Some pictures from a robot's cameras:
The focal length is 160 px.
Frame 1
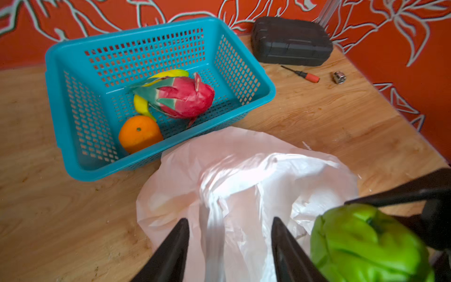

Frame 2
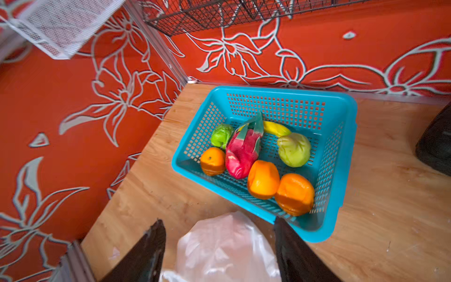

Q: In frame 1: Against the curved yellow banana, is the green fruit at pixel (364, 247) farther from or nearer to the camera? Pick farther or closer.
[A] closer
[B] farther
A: [A] closer
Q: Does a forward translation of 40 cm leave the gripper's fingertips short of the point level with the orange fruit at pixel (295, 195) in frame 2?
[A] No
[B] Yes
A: [A] No
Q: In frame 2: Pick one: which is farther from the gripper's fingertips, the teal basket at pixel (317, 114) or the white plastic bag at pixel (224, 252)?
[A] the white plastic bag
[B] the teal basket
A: [B] the teal basket
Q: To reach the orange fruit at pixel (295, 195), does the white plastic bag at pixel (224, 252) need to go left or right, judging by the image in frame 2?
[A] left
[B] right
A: [B] right
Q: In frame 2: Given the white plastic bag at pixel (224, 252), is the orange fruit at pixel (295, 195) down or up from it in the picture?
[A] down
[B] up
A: [B] up
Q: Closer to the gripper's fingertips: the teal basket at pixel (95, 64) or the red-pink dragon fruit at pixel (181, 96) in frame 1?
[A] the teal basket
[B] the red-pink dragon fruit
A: [B] the red-pink dragon fruit
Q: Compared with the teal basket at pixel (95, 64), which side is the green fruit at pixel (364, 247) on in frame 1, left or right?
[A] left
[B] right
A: [B] right
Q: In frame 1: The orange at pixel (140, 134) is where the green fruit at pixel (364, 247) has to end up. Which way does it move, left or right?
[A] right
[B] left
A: [B] left
